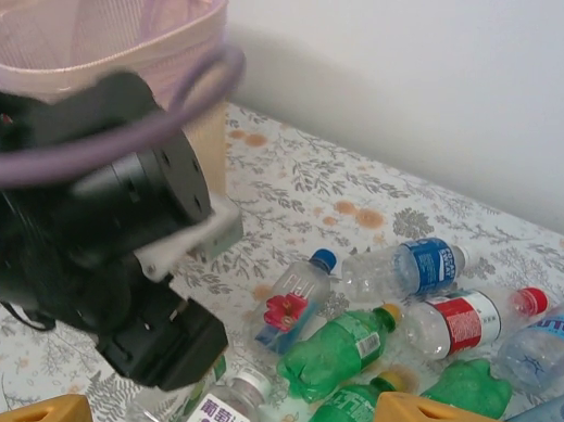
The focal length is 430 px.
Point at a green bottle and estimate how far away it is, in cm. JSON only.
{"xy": [320, 362], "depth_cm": 42.5}
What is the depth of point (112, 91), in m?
0.164
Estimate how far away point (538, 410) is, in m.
0.389
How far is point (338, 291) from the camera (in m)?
0.549
